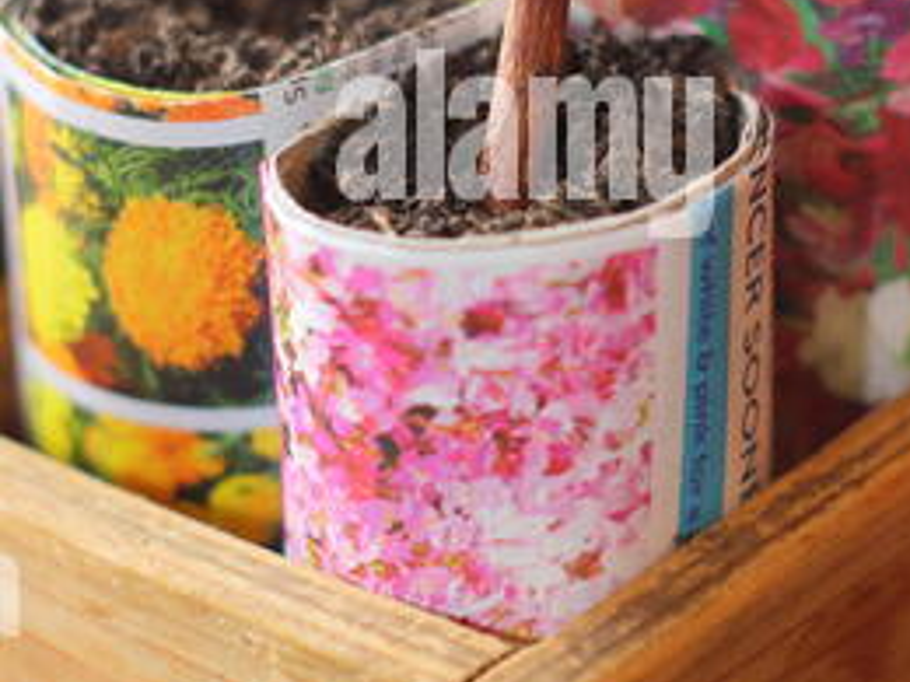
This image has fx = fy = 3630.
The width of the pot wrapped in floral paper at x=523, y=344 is 5.7 centimeters.
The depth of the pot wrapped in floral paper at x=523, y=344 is 36.3 centimeters.
